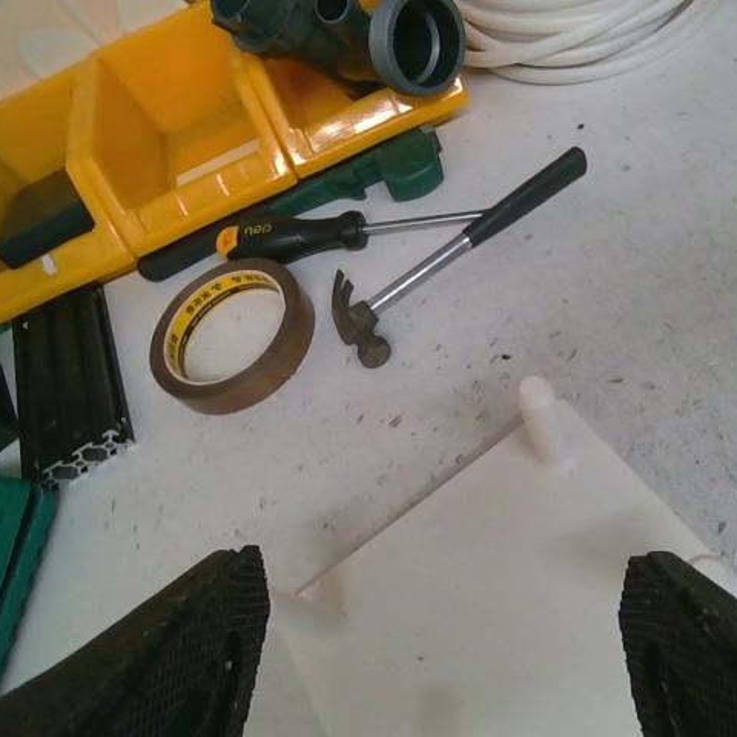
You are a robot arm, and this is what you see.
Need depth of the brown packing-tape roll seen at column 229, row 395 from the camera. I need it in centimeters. Somewhere near 32.4 cm.
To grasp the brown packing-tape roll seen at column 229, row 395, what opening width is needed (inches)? The brown packing-tape roll seen at column 229, row 395: about 3.7 in.
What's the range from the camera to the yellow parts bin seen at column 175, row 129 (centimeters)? About 49.5 cm from the camera.
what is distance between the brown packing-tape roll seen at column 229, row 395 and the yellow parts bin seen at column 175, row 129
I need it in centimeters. Just about 29.6 cm.
